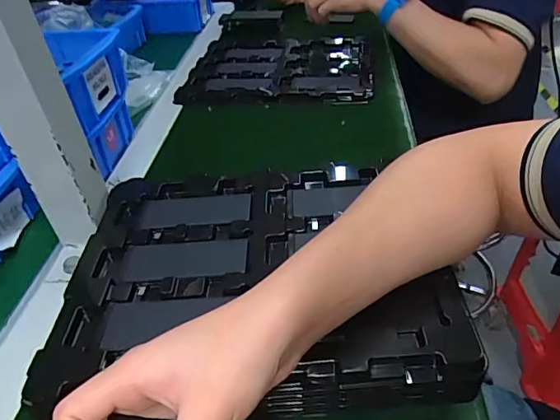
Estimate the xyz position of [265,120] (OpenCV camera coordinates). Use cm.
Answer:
(-1.9, -12.0, 62.1)

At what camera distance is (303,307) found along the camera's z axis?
0.759 ft

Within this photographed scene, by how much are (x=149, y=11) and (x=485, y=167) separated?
2.368 ft

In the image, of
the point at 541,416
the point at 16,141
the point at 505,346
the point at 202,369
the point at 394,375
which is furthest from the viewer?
the point at 505,346

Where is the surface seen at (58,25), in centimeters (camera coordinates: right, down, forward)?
(-24.2, -20.2, 52.2)

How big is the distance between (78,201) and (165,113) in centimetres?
28.1

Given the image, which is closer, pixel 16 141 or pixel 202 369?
pixel 202 369

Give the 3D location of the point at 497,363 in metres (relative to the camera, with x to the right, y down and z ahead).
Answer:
(0.528, 0.374, 1.091)

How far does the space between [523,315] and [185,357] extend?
1.017m

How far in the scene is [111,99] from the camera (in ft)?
1.651

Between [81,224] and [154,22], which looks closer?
[81,224]

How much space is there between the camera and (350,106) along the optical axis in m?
0.605

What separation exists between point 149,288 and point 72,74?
222mm

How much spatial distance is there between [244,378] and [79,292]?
0.603 feet

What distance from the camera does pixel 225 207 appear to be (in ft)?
1.324

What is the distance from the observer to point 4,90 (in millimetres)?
330

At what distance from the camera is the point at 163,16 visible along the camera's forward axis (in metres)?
0.842

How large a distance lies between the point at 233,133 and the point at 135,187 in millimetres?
226

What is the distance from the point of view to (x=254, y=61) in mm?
715

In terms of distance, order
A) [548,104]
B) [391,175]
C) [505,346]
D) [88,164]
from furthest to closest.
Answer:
[548,104]
[505,346]
[88,164]
[391,175]

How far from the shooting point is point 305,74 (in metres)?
0.669

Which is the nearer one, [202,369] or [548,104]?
[202,369]

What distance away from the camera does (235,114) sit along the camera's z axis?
62.2 centimetres
